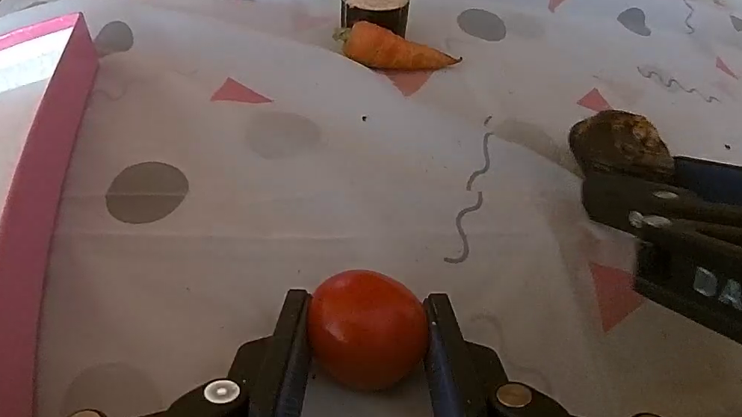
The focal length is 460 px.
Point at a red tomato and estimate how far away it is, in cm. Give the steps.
Pixel: (368, 328)
Edges: (308, 331), (427, 331)
Size in pixels = 427 - 308 = 119 px
True size ≈ 2.8 cm
Distance = focal length × true size / size in pixels = 460 × 2.8 / 119 = 10.8 cm
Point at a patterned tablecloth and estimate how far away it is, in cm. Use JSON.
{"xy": [295, 142], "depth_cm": 17.4}
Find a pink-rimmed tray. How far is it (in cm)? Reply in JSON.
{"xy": [25, 232], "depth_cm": 10.8}
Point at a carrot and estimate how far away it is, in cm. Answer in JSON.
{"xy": [393, 46], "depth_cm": 21.5}
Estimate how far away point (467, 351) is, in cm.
9.4
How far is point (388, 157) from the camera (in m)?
0.174
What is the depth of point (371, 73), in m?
0.211
